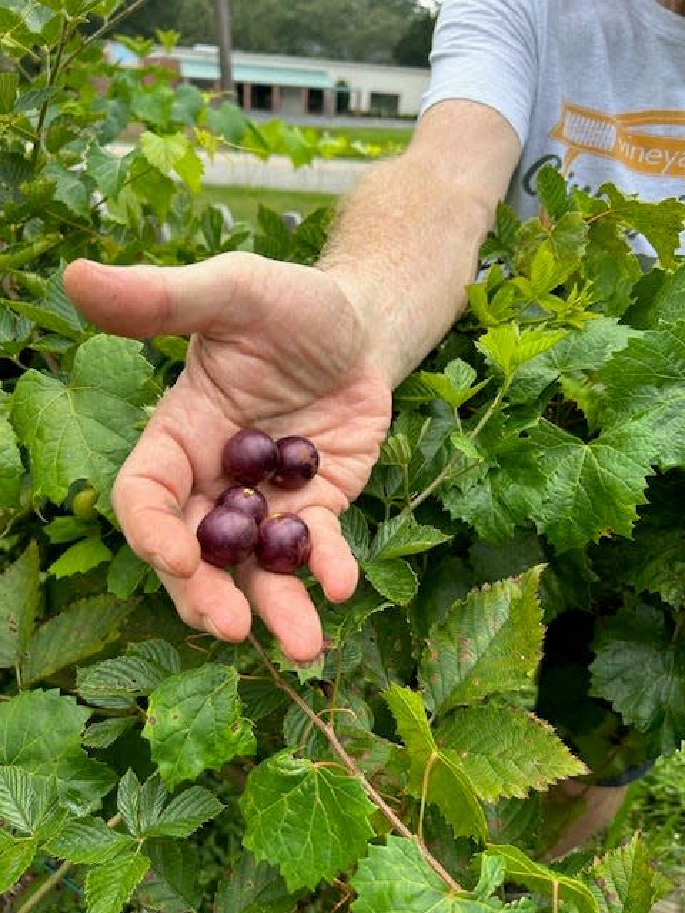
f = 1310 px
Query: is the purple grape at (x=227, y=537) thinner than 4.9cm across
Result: Yes
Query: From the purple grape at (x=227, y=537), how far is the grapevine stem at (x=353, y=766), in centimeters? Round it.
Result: About 11cm.
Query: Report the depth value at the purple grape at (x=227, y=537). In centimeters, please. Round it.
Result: About 55cm from the camera.
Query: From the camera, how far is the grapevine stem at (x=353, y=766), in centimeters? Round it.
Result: About 50cm.
